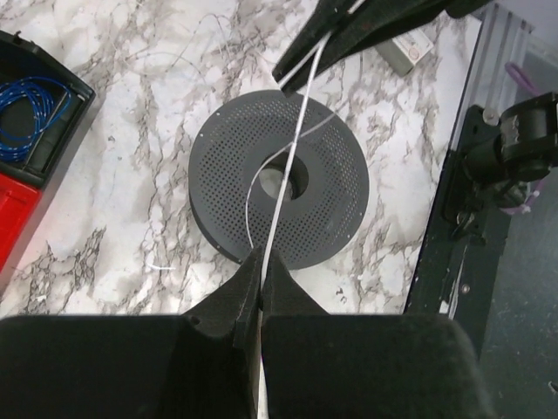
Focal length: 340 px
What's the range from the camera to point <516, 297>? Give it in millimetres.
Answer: Approx. 493 millimetres
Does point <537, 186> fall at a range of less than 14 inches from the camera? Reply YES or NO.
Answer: NO
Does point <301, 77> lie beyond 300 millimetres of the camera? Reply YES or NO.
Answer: NO
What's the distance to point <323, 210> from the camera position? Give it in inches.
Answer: Approx. 14.6 inches
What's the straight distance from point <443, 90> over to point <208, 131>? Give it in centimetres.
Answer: Approx. 38.8 centimetres
